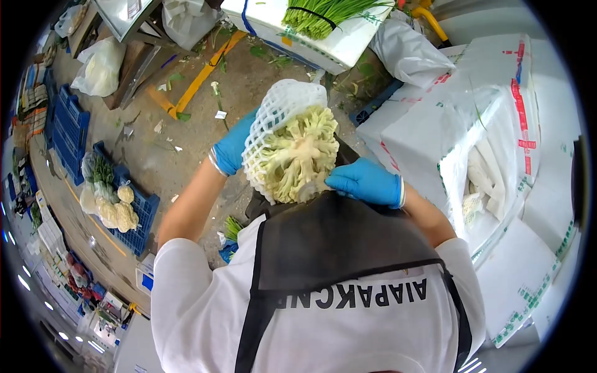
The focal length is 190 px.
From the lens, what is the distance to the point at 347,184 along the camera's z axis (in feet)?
0.951

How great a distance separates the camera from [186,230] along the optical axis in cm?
29.4

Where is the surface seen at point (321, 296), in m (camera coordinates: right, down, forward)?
(0.024, 0.101, 0.150)

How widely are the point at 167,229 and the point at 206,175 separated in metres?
0.134

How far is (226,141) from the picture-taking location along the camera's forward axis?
28.6 centimetres

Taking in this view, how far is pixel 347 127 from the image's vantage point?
4.335ft

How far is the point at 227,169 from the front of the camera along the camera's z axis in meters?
0.302

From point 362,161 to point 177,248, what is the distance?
0.320 m

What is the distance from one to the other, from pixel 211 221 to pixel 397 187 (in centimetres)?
170.8

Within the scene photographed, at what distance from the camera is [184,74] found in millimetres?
1115

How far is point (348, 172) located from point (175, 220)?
305 mm

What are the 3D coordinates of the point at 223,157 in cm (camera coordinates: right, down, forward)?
(-11.1, -4.2, 28.4)

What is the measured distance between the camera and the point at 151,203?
141.6 cm

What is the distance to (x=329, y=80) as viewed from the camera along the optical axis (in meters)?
1.194

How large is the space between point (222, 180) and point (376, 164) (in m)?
0.257

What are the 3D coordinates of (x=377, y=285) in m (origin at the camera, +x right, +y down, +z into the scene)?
(0.085, 0.104, 0.164)

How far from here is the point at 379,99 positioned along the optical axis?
44.11 inches
